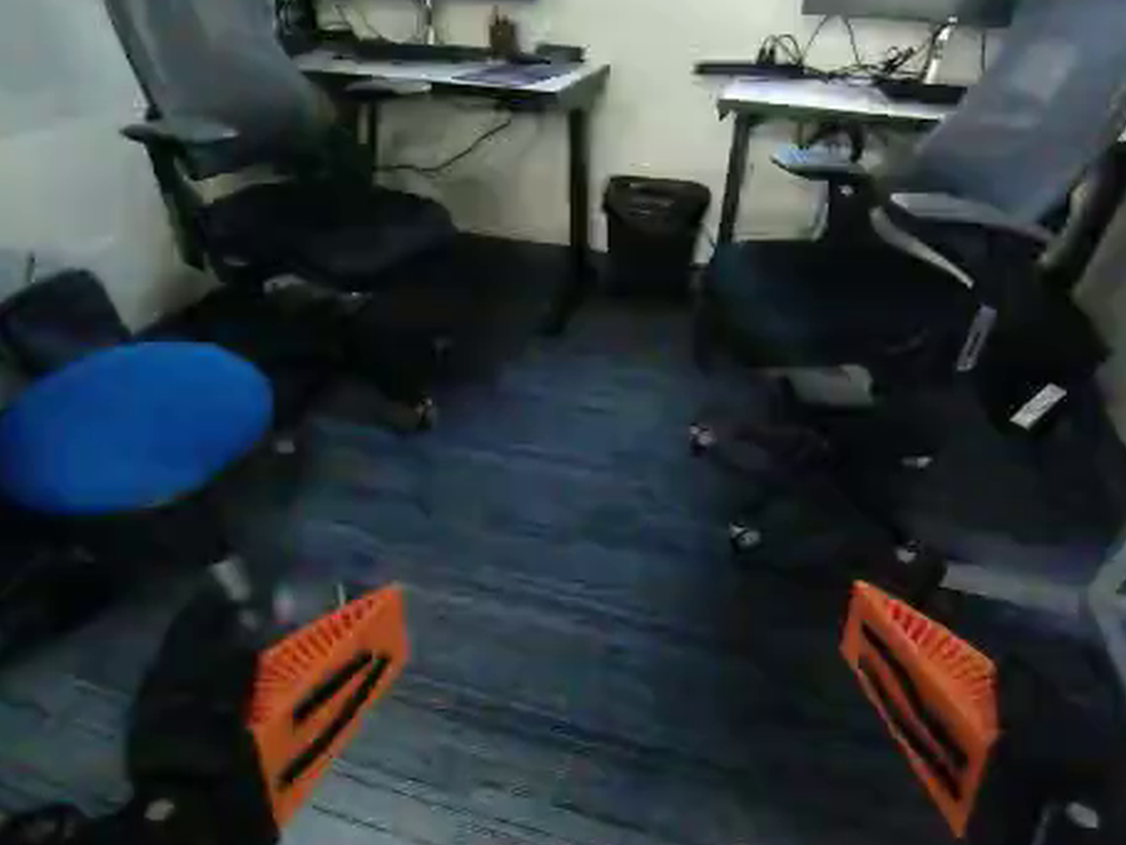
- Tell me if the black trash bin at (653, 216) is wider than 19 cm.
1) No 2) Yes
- 2) Yes
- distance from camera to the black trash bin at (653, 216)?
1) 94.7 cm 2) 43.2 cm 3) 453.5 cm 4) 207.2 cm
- 4) 207.2 cm
